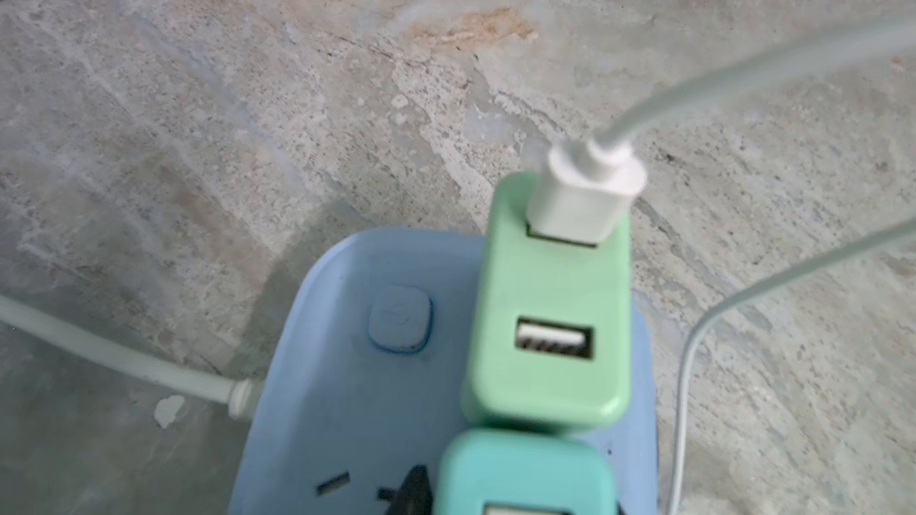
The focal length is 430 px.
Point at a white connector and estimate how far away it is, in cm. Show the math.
Pixel: (590, 183)
Edges: (538, 181), (634, 199)
Span in the image = sqrt((634 - 538)^2 + (199 - 181)^2) = 98 px
Real span: about 1.6 cm
Distance from the camera = focal length * real span / span in the image = 430 * 1.6 / 98 = 7.0 cm
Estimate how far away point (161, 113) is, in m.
0.159
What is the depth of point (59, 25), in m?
0.166
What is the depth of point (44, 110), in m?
0.154
